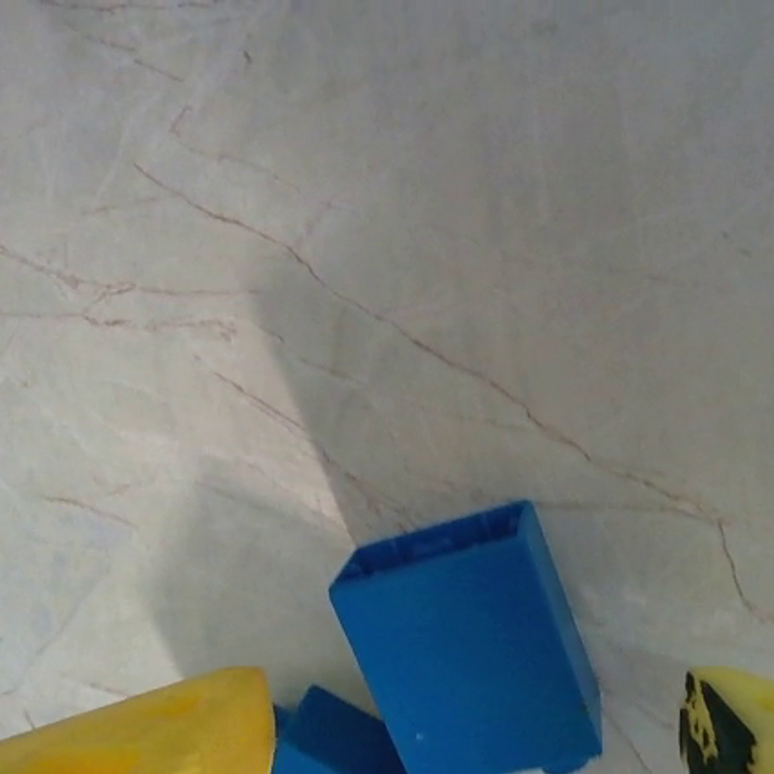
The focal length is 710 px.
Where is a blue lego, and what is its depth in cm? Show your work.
Position in the image: (454, 613)
Endpoints: (424, 530), (511, 772)
Size in pixels = √((511 − 424)² + (772 − 530)²) = 257 px
Actual size ≈ 4.0 cm
Depth = focal length × actual size ÷ size in pixels = 710 × 4.0 ÷ 257 = 11.1 cm
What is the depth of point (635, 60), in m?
0.094
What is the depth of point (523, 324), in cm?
10.6
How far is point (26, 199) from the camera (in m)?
0.113
